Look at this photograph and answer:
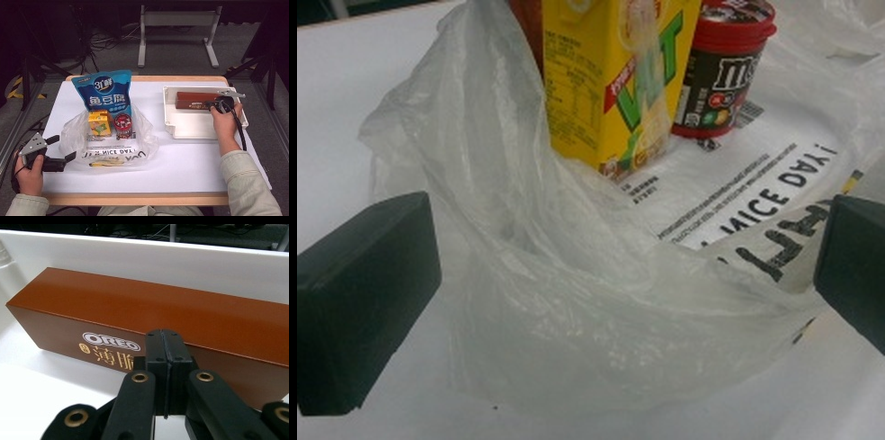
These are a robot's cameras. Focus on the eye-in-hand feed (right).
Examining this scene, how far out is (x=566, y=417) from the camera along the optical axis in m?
0.141

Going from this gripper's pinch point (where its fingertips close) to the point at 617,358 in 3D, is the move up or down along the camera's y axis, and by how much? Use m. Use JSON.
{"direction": "down", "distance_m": 0.032}

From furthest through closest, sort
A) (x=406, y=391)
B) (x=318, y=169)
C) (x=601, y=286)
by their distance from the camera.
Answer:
(x=318, y=169), (x=406, y=391), (x=601, y=286)

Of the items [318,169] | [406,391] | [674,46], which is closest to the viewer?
[406,391]

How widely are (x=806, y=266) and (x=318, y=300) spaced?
131 mm

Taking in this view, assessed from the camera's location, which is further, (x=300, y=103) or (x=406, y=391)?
(x=300, y=103)

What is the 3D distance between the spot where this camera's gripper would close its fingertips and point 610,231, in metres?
0.034

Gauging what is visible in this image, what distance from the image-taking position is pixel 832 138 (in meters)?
0.268

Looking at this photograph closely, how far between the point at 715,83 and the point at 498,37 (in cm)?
13.5

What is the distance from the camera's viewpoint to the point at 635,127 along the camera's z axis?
0.204m

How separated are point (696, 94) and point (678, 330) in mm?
170

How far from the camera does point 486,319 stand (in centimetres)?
9.7

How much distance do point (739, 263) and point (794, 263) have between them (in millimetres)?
19

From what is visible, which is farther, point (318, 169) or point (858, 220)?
point (318, 169)

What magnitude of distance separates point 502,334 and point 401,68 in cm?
28.4

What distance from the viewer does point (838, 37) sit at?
26.9cm

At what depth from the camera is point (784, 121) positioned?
0.279 meters

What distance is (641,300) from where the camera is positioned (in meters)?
0.120

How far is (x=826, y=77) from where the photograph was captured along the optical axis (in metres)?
0.281

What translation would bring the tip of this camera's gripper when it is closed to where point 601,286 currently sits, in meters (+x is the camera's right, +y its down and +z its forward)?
(-0.010, 0.017, 0.001)

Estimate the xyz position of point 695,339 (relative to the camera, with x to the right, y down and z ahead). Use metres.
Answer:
(0.029, 0.033, 0.110)

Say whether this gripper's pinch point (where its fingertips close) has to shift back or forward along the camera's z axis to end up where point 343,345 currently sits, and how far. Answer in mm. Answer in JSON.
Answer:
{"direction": "back", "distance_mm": 51}

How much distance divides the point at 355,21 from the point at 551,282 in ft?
1.254

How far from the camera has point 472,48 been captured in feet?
0.494

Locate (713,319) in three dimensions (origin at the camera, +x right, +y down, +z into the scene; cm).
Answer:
(3.6, 2.9, 11.5)

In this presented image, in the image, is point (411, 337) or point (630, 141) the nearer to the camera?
point (411, 337)

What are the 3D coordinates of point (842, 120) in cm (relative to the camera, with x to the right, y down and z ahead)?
(17.2, -6.8, 26.7)
